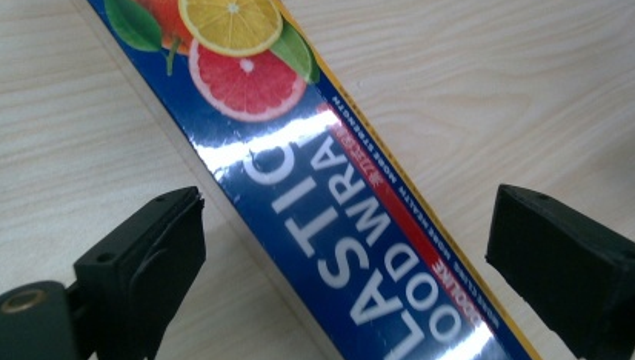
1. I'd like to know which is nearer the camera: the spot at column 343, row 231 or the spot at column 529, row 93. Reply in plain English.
Looks like the spot at column 343, row 231.
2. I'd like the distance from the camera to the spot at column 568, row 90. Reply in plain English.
That's 21.5 cm.
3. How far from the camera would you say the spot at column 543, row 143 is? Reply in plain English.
Depth: 19.9 cm.
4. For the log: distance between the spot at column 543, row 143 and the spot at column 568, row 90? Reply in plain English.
roughly 4.8 cm
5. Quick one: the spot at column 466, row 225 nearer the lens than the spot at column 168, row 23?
No.
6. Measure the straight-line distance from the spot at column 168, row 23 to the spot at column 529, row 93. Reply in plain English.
That's roughly 20.5 cm.
